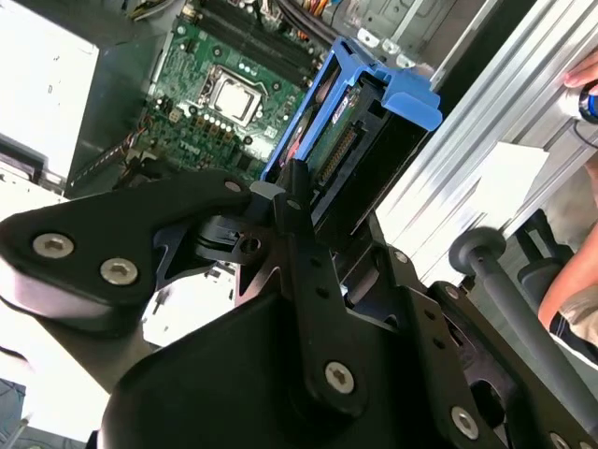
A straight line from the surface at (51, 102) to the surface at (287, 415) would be 13.5 inches long.
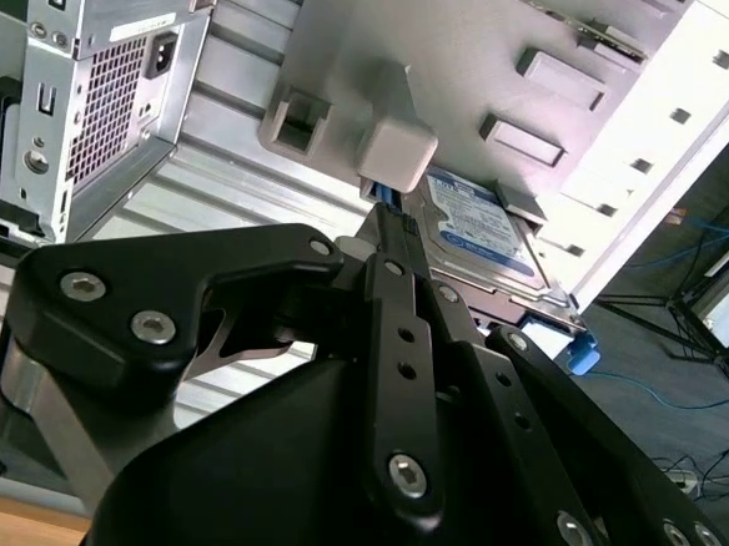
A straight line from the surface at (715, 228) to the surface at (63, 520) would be 62.7 inches long.
